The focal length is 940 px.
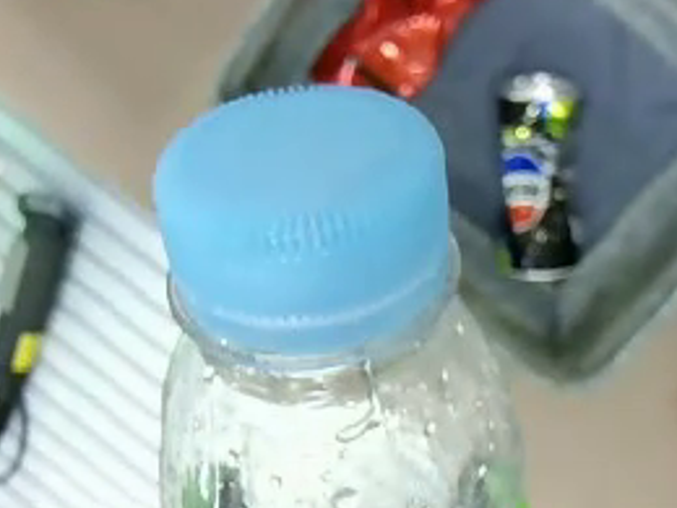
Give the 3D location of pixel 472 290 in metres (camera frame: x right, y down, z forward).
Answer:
(0.086, 0.023, 0.608)

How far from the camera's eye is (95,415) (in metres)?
0.865

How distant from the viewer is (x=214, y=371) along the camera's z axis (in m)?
0.105

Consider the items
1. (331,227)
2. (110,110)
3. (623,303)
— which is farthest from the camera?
(110,110)

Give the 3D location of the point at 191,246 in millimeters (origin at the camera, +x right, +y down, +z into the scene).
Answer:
(-15, -1, 94)

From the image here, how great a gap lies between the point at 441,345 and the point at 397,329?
11mm

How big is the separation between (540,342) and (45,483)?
0.542 m

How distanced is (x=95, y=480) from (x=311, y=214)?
857 mm

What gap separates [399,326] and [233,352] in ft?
0.058

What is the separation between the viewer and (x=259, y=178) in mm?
96

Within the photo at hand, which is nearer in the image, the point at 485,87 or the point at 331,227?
the point at 331,227

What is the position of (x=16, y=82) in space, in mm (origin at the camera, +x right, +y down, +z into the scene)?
(-224, -122, 637)

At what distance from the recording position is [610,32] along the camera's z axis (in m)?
0.552

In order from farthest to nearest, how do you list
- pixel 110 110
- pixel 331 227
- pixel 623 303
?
pixel 110 110, pixel 623 303, pixel 331 227

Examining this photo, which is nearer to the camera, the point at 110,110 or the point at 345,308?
the point at 345,308

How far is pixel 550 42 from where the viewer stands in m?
0.561

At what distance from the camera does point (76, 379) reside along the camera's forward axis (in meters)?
0.860

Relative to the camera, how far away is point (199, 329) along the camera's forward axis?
0.100m

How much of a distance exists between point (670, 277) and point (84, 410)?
561 mm

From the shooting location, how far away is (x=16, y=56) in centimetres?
63.2

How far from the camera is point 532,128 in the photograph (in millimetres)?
536

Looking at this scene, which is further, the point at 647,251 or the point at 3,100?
the point at 3,100
